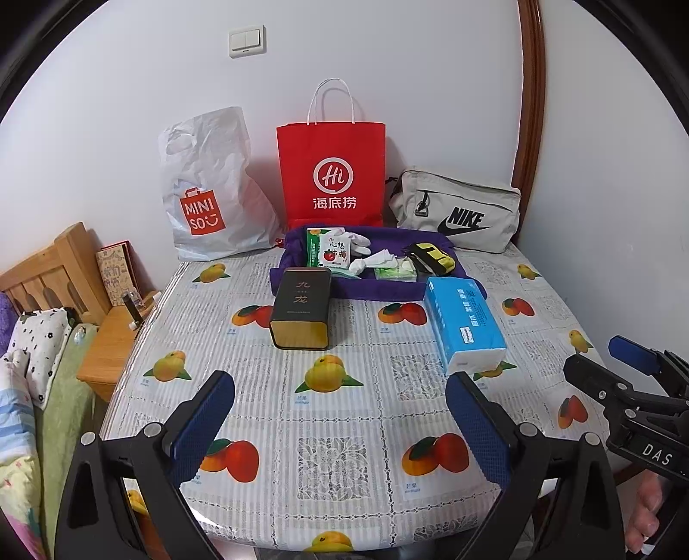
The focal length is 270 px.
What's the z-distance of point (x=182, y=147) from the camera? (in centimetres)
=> ~36.1 centimetres.
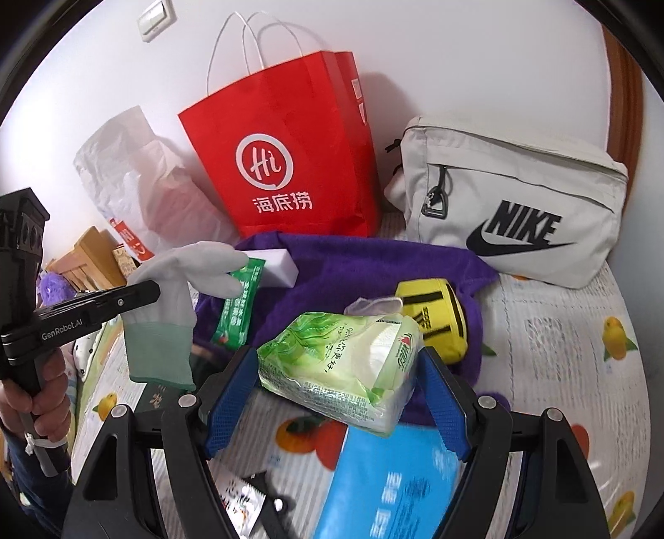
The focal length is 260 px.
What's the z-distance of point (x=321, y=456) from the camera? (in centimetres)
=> ~19.3 centimetres.
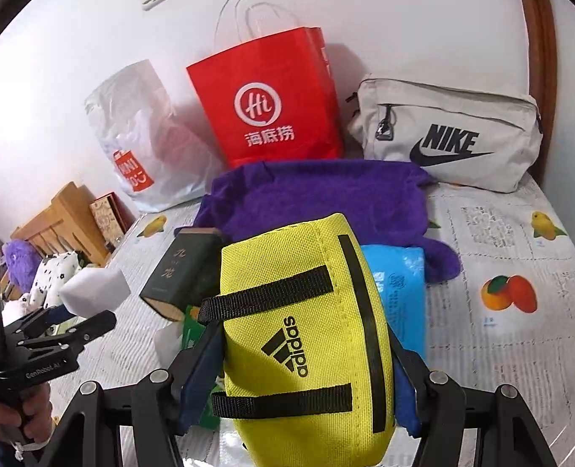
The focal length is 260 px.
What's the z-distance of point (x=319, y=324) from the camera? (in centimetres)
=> ~9.1 centimetres.
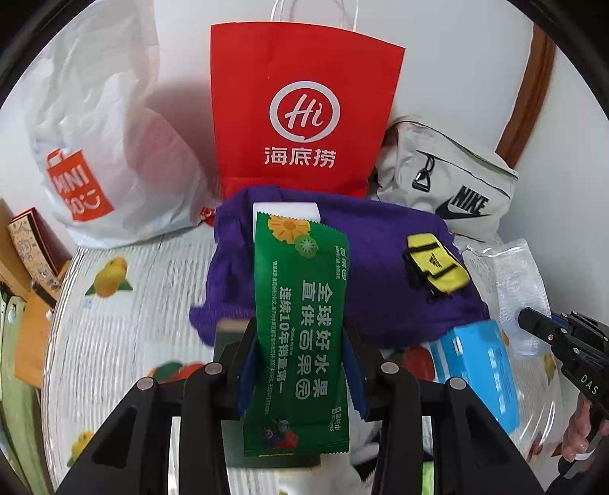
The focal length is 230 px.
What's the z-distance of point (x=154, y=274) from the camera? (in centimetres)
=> ~25.7 centimetres.
